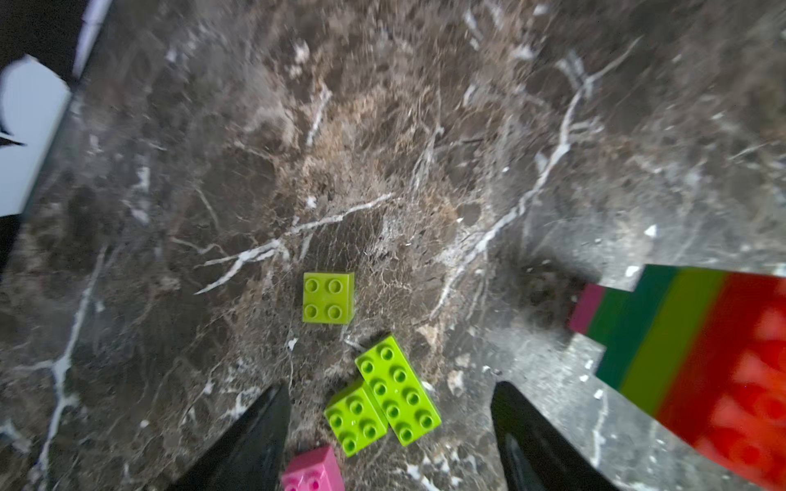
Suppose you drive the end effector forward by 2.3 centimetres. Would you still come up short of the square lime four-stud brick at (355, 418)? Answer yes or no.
Yes.
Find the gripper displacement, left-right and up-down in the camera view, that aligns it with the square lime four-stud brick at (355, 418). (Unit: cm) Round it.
Depth aside, aligning with the square lime four-stud brick at (355, 418) needs a move of 2 centimetres to the left and 9 centimetres down.
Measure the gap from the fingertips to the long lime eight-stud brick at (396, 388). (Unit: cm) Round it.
The distance separating the long lime eight-stud brick at (396, 388) from the fingertips is 10 centimetres.
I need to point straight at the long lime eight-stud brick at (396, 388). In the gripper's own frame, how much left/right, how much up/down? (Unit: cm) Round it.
The alignment correction needed for the long lime eight-stud brick at (396, 388) in gripper coordinates is 1 centimetre to the right and 8 centimetres down.
